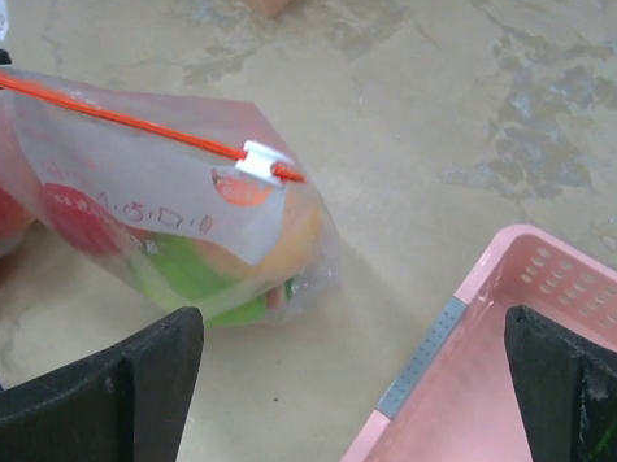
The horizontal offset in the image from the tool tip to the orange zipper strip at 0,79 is 124 mm left.
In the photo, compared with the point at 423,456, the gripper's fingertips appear higher.
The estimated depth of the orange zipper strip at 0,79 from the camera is 177 mm.
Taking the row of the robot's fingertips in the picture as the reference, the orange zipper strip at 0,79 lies above it.
